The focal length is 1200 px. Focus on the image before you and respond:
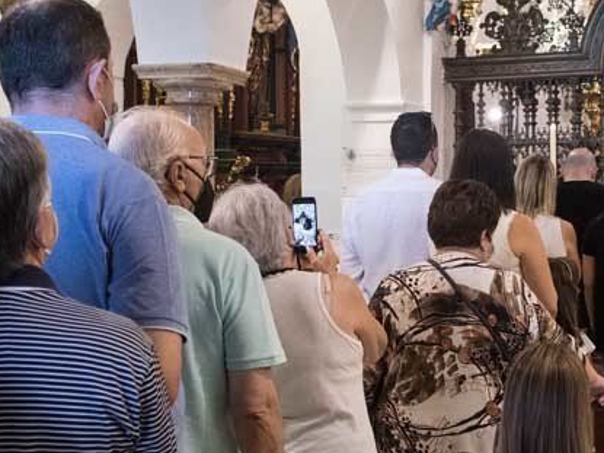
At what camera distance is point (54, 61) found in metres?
2.26

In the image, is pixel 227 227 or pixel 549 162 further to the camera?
pixel 549 162

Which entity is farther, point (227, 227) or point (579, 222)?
point (579, 222)

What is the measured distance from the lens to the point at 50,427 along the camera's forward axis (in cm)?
174

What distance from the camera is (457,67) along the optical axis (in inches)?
469

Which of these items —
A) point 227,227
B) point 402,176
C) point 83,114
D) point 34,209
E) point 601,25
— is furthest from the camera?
point 601,25

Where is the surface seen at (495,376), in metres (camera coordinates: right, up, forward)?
(0.55, -0.42, 3.36)

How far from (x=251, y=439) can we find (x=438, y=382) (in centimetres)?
92

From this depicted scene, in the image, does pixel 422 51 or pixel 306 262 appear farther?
pixel 422 51

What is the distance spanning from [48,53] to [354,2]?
371 inches

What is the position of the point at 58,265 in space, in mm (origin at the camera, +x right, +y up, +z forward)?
(-433, -71, 2209)

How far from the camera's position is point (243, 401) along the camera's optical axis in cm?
257

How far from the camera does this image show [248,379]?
8.41 ft

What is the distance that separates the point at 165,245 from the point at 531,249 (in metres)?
2.24

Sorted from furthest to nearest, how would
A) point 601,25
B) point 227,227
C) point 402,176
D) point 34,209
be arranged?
point 601,25, point 402,176, point 227,227, point 34,209

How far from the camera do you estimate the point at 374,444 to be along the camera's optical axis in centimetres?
322

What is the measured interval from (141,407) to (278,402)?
970mm

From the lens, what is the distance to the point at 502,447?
2744 mm

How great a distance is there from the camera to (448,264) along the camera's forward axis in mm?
3444

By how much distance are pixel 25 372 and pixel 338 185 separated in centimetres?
1059

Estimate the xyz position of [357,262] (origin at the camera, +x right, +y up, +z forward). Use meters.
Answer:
(0.22, -0.14, 4.79)

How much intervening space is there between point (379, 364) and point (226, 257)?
1.08 meters

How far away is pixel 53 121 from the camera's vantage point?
2244 millimetres
